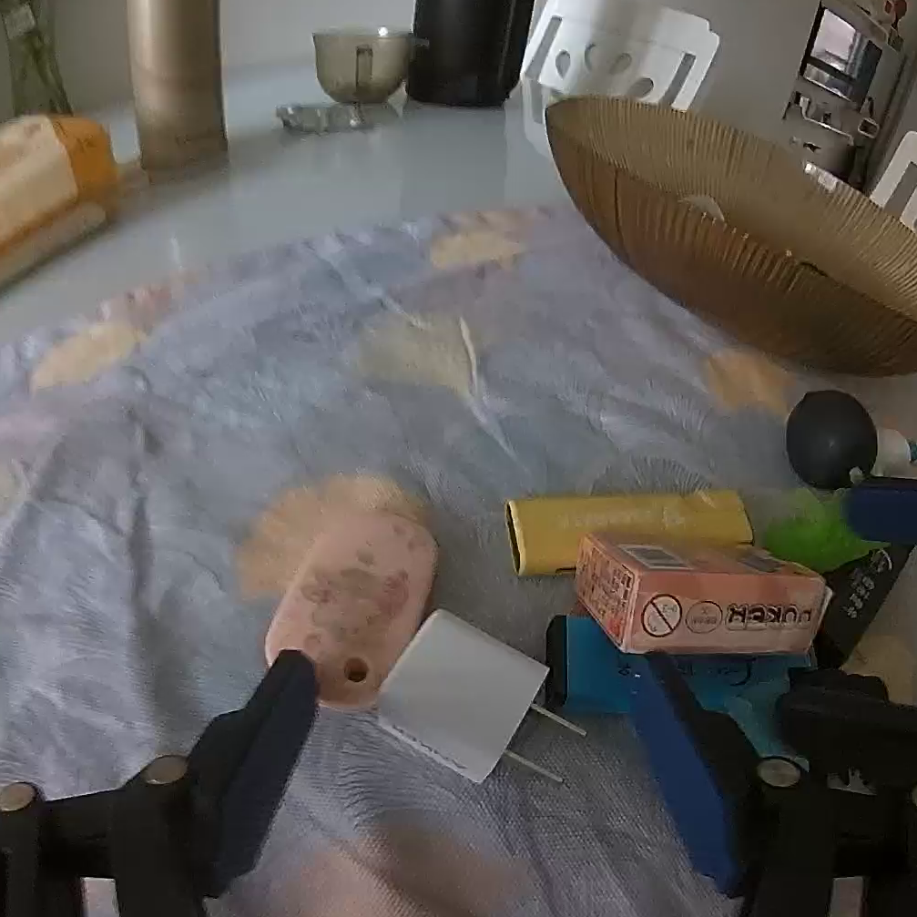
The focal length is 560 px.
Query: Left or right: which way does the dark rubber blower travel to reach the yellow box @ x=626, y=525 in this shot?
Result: left
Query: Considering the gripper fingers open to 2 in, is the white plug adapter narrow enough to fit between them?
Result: yes
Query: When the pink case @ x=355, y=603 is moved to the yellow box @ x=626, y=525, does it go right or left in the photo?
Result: right
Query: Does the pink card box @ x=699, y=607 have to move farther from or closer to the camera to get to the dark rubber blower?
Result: farther
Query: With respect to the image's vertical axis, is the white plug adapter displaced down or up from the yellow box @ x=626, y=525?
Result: down
